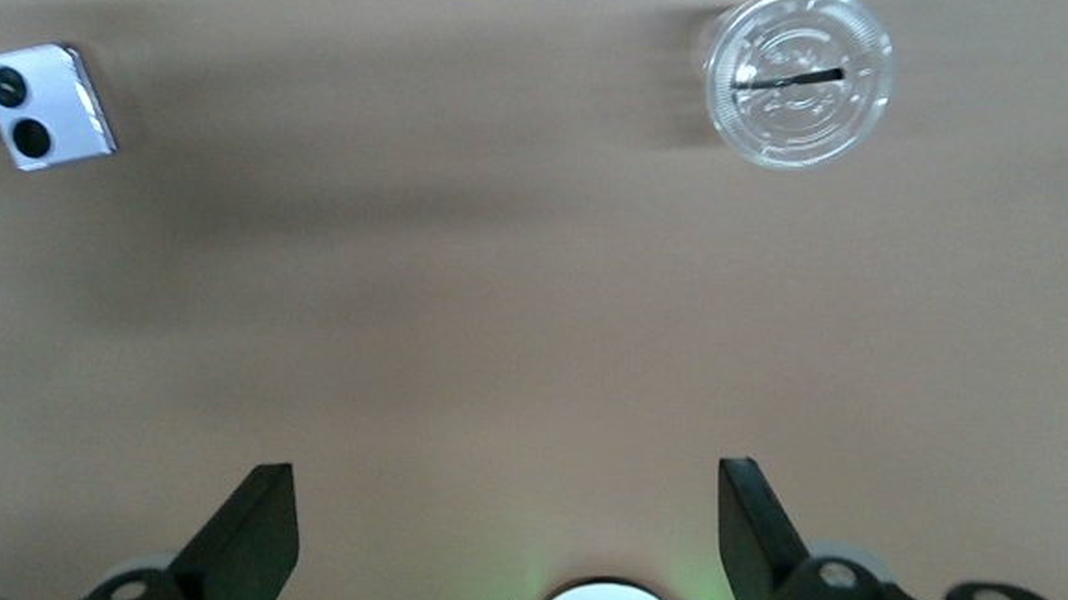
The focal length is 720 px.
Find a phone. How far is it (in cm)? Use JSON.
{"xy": [39, 108], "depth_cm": 53.0}
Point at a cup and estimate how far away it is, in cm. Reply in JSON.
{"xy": [796, 76], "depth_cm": 38.2}
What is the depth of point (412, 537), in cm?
67.8
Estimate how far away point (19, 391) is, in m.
0.639
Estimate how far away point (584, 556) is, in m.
0.677
